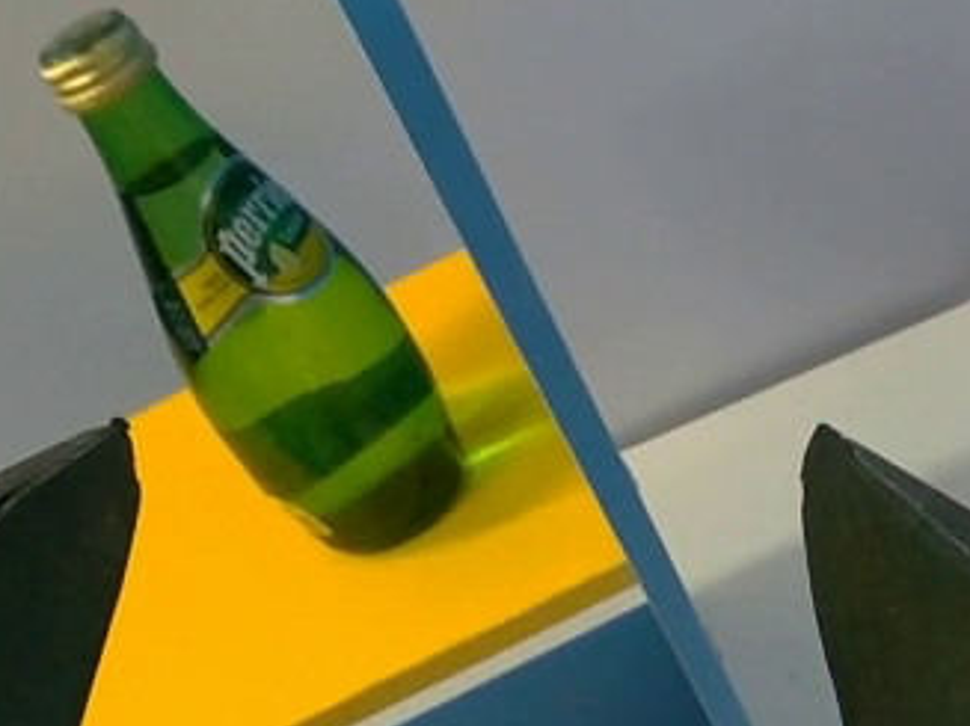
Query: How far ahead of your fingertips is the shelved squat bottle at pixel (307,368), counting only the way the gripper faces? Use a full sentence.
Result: The approach depth from the fingertips to the shelved squat bottle at pixel (307,368) is about 12.6 centimeters.
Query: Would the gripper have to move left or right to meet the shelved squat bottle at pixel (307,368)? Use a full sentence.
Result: Aligning the TCP with the shelved squat bottle at pixel (307,368) requires a shift to the left.
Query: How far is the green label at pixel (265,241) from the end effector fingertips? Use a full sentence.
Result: The distance separating the green label at pixel (265,241) from the fingertips is 19.4 centimeters.
